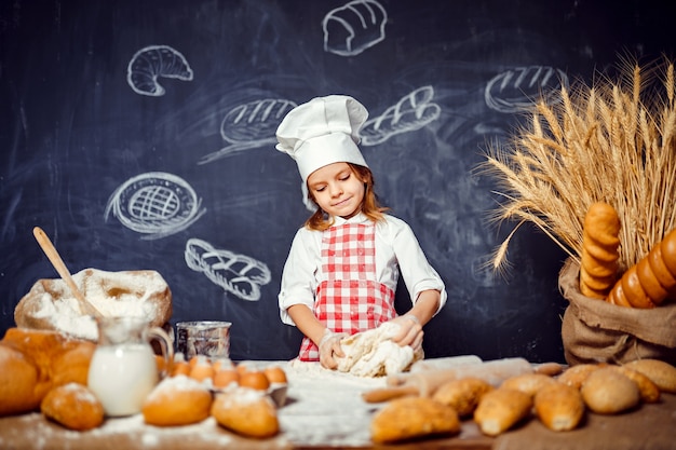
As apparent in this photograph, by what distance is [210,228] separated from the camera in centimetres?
249

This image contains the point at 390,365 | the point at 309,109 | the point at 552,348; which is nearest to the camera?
the point at 390,365

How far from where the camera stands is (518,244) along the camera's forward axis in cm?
250

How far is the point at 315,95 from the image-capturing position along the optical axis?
8.18 feet

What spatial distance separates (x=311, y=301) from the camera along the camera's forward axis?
2076 millimetres

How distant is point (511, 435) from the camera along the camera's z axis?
977 millimetres

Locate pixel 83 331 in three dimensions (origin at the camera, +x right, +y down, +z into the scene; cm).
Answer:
(-59, 25, 137)

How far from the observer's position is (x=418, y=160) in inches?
98.0

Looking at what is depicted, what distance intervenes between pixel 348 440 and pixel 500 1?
2.12 meters

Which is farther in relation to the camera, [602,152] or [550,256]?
[550,256]

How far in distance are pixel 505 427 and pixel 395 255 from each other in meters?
1.16

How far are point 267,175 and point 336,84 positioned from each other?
48 cm

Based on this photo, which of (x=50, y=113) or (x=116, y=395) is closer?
(x=116, y=395)

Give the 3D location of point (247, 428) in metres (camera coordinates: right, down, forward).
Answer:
(-0.15, 0.33, 0.96)

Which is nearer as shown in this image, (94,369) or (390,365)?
(94,369)

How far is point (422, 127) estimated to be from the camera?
2492 mm

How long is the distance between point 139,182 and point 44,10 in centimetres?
83

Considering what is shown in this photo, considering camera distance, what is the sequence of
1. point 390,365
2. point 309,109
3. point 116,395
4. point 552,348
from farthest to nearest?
1. point 552,348
2. point 309,109
3. point 390,365
4. point 116,395

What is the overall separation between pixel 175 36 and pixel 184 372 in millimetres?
1773

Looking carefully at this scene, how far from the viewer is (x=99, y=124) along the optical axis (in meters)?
2.48

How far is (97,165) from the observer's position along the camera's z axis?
8.13 ft

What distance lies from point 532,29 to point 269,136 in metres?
1.20

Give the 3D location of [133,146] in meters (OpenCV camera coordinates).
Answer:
(-0.86, -0.33, 2.49)
